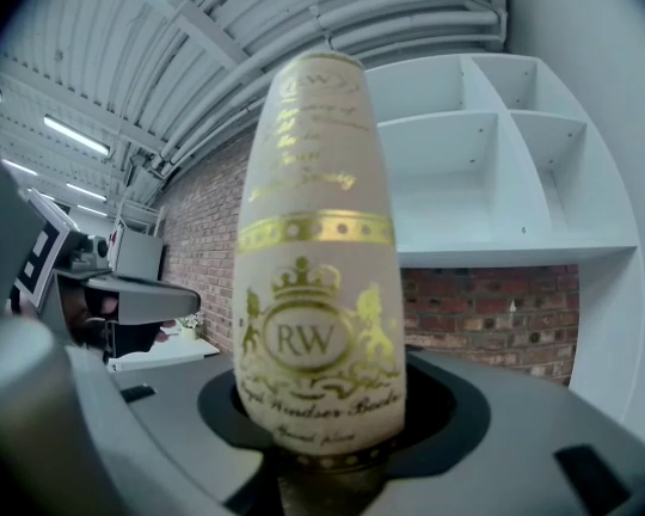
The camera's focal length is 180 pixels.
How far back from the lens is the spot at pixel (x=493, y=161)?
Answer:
Roughly 308 mm.
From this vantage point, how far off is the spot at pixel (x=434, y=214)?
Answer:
Roughly 490 mm.
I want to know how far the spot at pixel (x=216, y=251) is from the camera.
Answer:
Roughly 1194 mm.
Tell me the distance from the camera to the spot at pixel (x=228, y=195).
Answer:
Roughly 1261 mm.
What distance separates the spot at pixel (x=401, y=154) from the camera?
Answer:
Roughly 448 mm.
